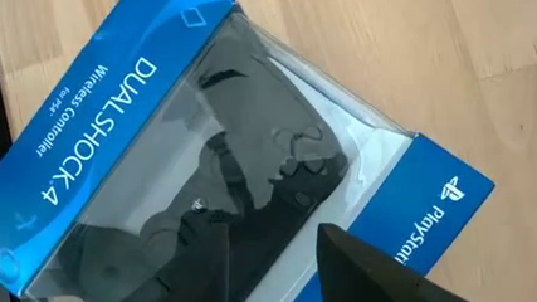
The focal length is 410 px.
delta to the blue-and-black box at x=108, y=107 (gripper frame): Left 7.1 cm, up 1.7 cm, forward 9.0 cm.
